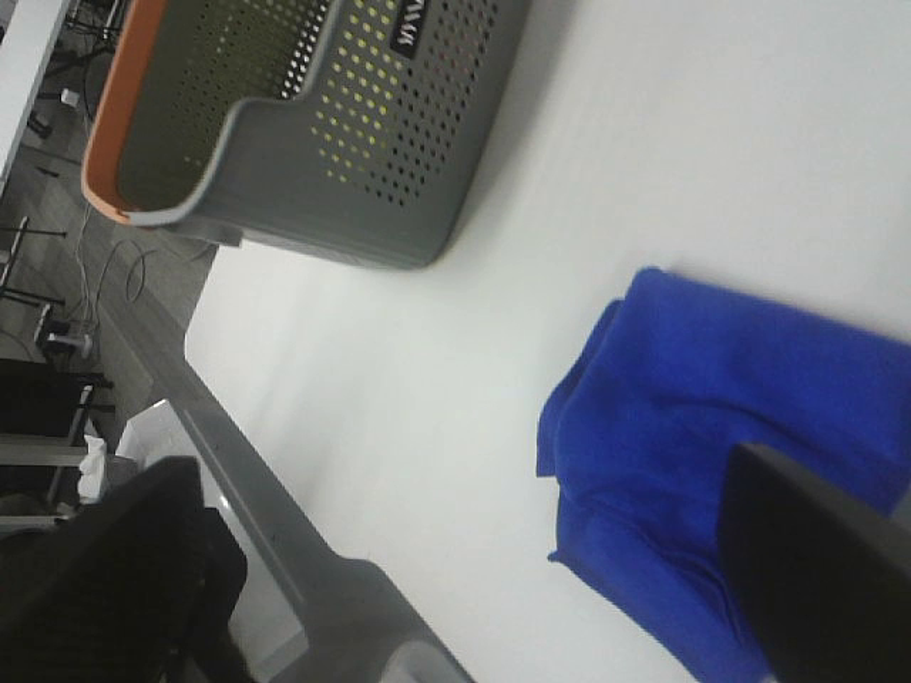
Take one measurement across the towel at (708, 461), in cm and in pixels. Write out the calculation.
Real size ~ 16.4 cm
Opposite edges: (606, 598), (818, 317)
Size in pixels = sqrt((818 - 606)**2 + (598 - 317)**2) = 352 px
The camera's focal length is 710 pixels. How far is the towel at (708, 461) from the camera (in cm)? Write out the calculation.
Distance from the camera = focal length * real size / size in pixels = 710 * 16.4 / 352 = 33.1 cm
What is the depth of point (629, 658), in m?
0.35
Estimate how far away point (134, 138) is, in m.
0.51
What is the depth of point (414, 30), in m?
0.39
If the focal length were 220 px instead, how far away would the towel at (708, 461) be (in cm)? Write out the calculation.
Distance from the camera = focal length * real size / size in pixels = 220 * 16.4 / 352 = 10.2 cm
